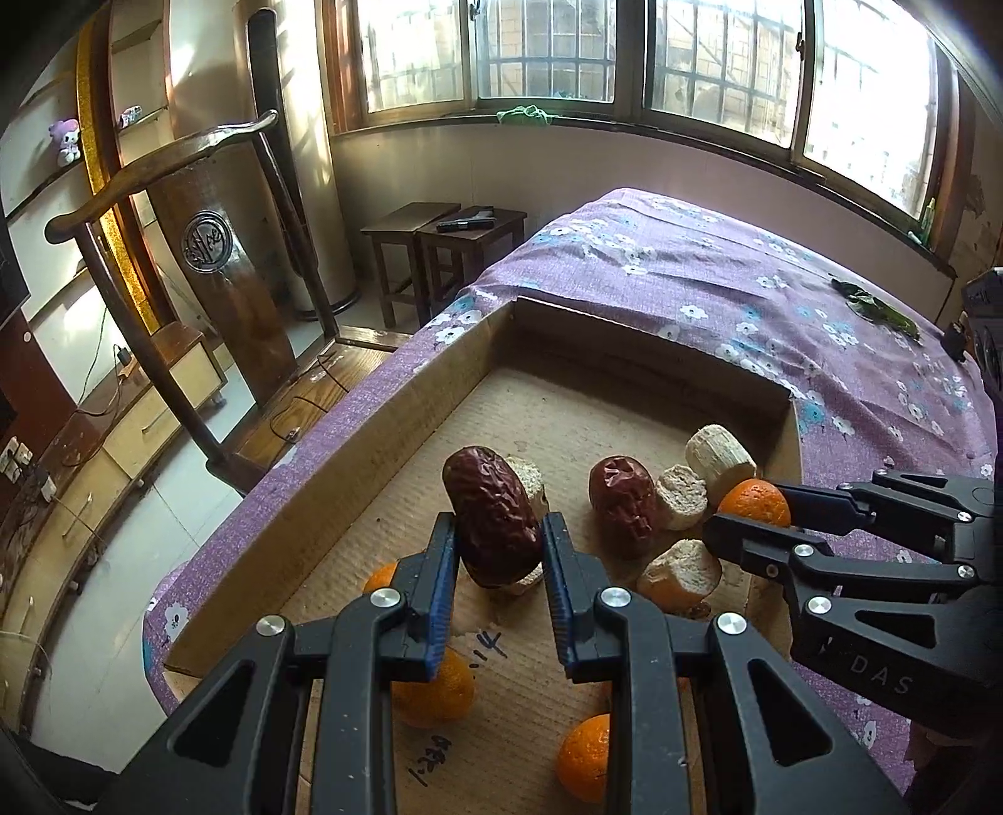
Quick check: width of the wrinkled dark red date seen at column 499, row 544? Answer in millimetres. Just about 22 mm.
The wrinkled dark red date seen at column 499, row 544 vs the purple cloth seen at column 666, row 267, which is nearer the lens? It looks like the wrinkled dark red date is nearer.
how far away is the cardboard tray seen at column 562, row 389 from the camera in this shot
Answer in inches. Around 9.6 in.
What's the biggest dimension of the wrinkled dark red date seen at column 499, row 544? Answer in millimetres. 43 mm, roughly.
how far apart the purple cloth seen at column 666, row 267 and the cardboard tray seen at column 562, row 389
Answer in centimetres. Roughly 25.1 cm.
